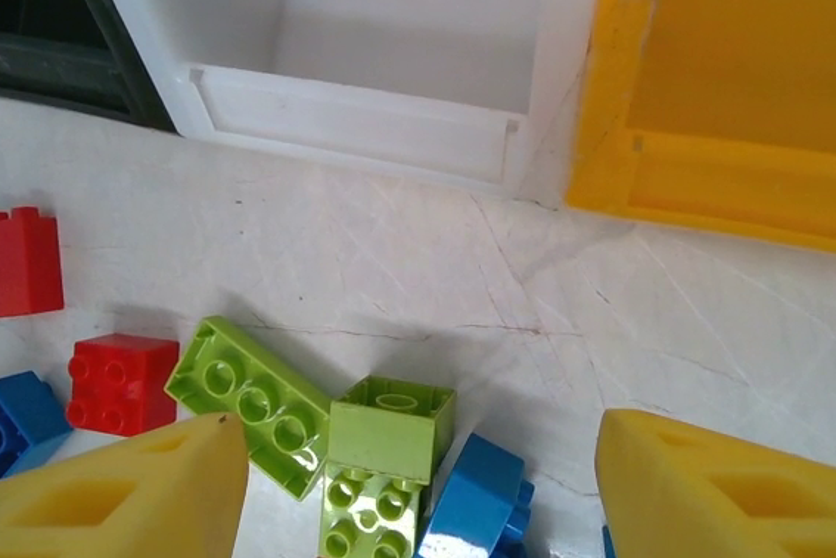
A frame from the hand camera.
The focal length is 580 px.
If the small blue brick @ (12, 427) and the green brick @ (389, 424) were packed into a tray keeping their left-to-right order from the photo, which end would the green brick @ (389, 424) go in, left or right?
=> Right.
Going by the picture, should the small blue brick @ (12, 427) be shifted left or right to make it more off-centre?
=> Left.
